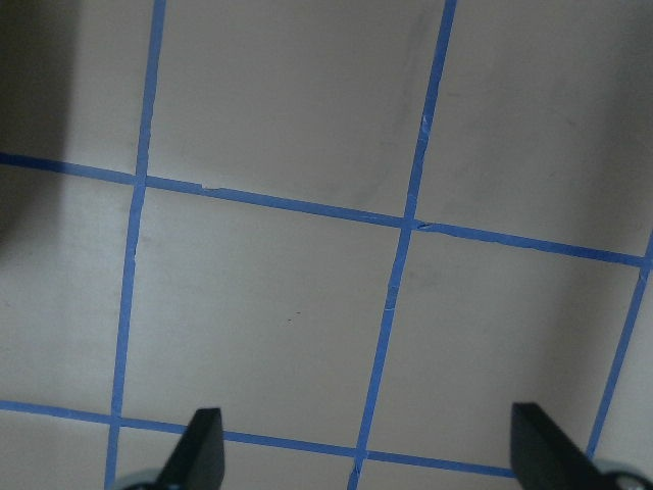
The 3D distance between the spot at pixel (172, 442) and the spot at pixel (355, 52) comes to 0.41 meters.
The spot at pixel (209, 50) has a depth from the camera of 0.41 meters.
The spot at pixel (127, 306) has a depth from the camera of 0.45 meters.
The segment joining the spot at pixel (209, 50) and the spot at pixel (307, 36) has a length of 0.09 meters.
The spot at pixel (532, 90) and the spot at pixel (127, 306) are 0.43 meters apart.
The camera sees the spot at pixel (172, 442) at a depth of 0.48 meters.
